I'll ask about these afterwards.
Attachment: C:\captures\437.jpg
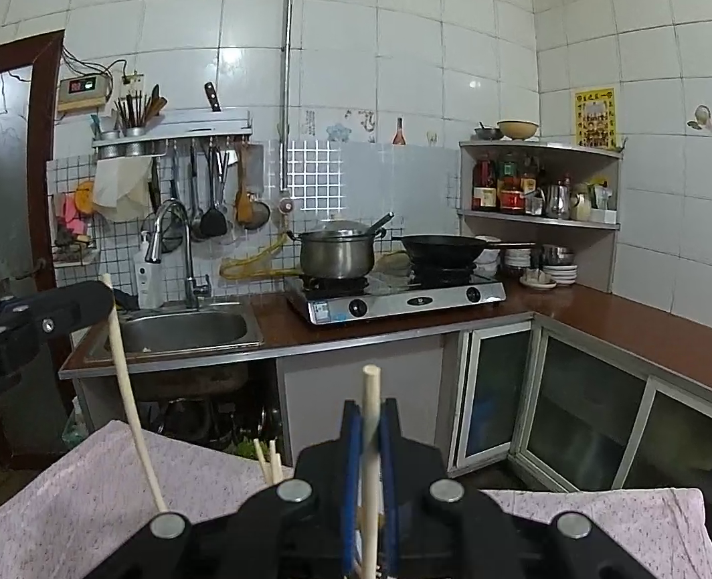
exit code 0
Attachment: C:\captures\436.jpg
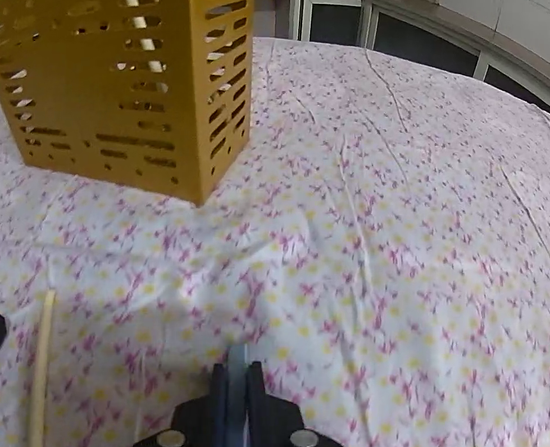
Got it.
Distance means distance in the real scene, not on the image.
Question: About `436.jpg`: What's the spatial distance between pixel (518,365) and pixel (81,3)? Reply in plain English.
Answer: A string stretched from pixel (518,365) to pixel (81,3) would measure 25.9 centimeters.

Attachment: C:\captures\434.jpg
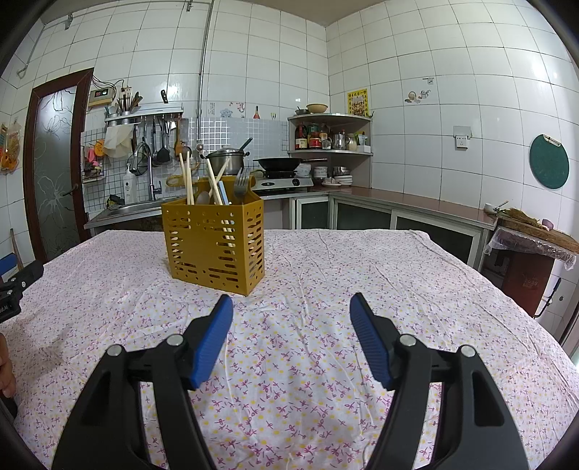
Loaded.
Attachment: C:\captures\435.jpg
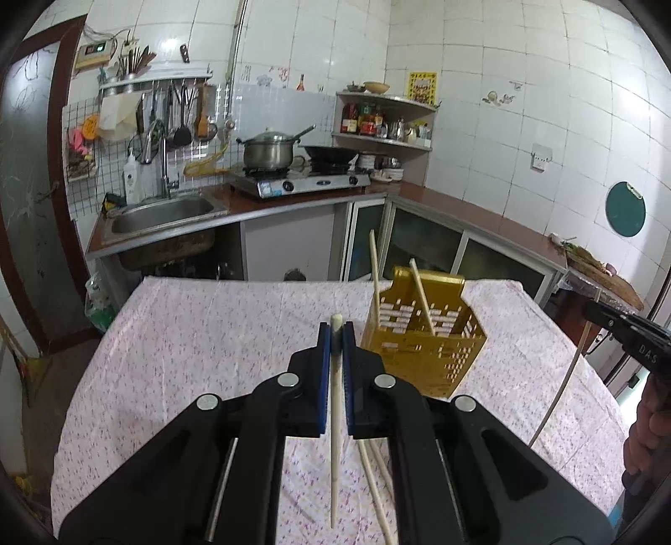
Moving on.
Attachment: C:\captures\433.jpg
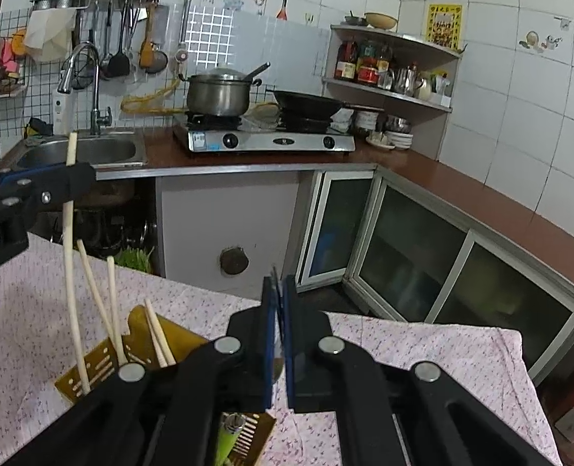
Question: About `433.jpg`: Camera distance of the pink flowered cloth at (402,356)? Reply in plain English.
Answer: The scene depth at the pink flowered cloth at (402,356) is 40.9 centimeters.

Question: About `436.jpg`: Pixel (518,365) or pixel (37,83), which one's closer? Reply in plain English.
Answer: Of pixel (37,83) and pixel (518,365), the one in front from the camera's view is pixel (518,365).

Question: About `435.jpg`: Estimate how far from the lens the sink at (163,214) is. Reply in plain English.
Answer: The sink at (163,214) sits 99.9 centimeters from the camera.

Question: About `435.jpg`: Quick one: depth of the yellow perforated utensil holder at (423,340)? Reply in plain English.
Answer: The image puts the yellow perforated utensil holder at (423,340) at a depth of 28.6 centimeters.

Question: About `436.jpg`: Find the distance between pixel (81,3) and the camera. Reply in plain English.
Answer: Along the camera's viewing axis, pixel (81,3) is 11.3 centimeters out.

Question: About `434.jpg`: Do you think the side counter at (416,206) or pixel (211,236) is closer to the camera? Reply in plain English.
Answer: Of pixel (211,236) and the side counter at (416,206), the one nearer the lens is pixel (211,236).

